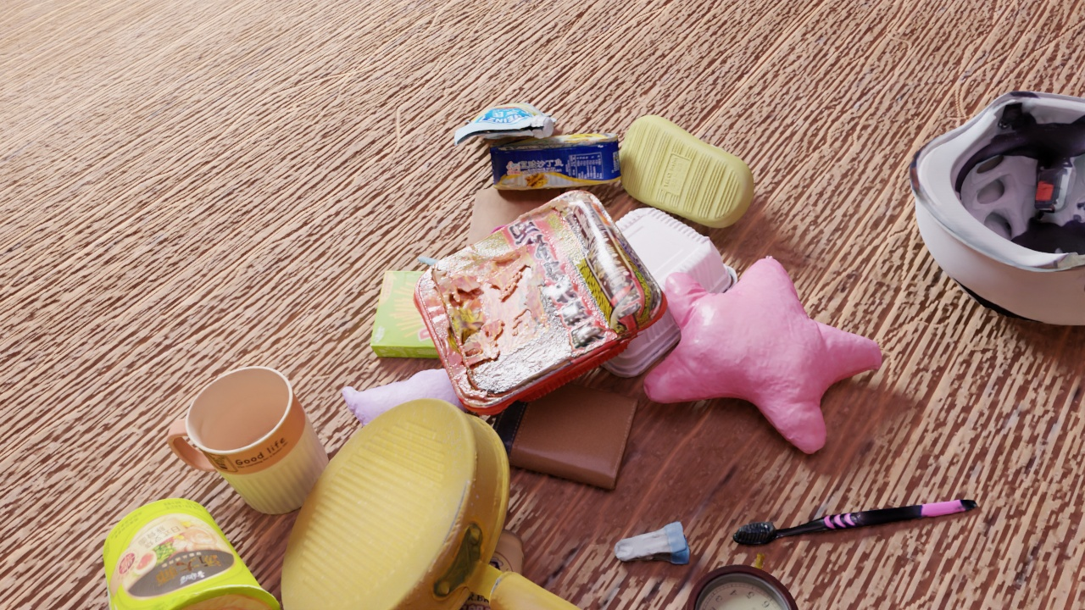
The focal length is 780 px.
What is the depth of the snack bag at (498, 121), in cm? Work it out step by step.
Endpoints: (454, 133), (554, 124)
Physical span: about 11.5 cm
Span in pixels = sqrt((554 - 454)^2 + (133 - 124)^2) = 100 px
Distance = focal length * physical span / span in pixels = 780 * 11.5 / 100 = 89.7 cm
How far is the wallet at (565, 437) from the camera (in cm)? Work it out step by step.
Endpoints: (496, 418), (625, 449)
Physical span: about 11.4 cm
Span in pixels = sqrt((625 - 496)^2 + (449 - 418)^2) = 133 px
Distance = focal length * physical span / span in pixels = 780 * 11.4 / 133 = 66.9 cm
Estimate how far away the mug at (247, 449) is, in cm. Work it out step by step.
Endpoints: (197, 395), (319, 476)
Physical span: about 12.2 cm
Span in pixels = sqrt((319 - 197)^2 + (476 - 395)^2) = 146 px
Distance = focal length * physical span / span in pixels = 780 * 12.2 / 146 = 65.2 cm
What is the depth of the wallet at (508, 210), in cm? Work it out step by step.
Endpoints: (467, 244), (559, 191)
Physical span: about 11.8 cm
Span in pixels = sqrt((559 - 467)^2 + (244 - 191)^2) = 106 px
Distance = focal length * physical span / span in pixels = 780 * 11.8 / 106 = 86.8 cm
